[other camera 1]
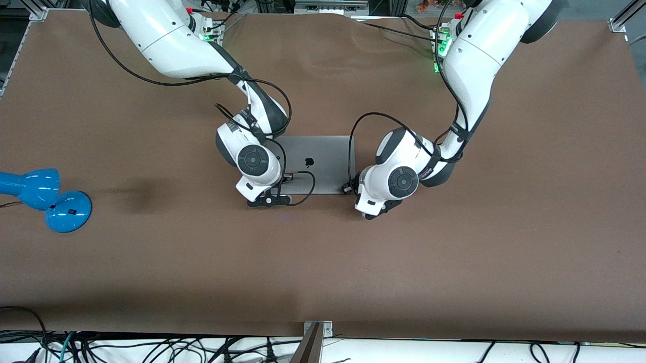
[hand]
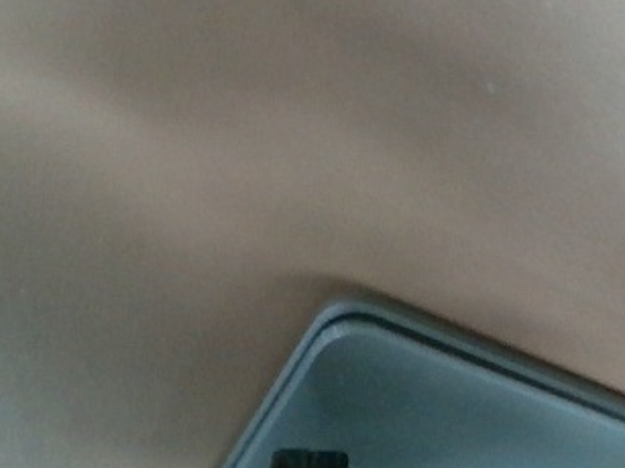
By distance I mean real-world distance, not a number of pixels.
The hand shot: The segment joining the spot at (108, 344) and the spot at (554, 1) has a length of 11.7 cm.
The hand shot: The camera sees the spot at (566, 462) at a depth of 19.2 cm.
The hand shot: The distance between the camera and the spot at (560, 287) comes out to 17.1 cm.
